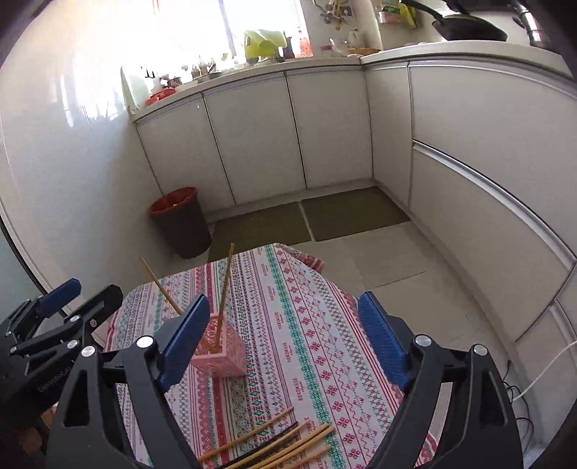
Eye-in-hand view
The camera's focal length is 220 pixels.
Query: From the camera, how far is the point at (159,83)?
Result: 113.1 centimetres.
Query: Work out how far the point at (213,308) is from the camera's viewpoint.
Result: 45.4 centimetres.
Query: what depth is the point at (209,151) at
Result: 103.1 centimetres.
